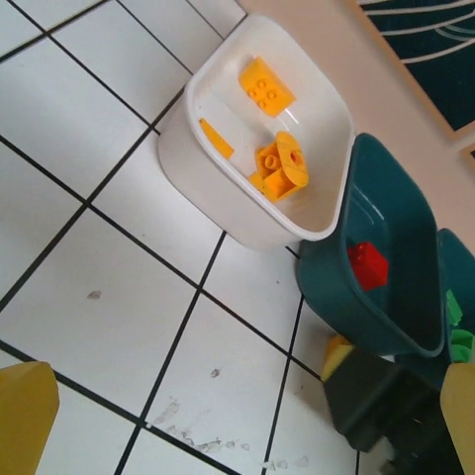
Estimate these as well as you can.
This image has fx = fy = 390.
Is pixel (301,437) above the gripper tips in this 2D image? No
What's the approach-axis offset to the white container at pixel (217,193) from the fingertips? Approx. 209 mm
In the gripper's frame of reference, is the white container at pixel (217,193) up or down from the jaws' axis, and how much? Down by 27 mm
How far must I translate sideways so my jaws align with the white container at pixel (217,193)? Left by 22 mm
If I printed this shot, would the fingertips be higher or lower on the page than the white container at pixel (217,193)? Lower
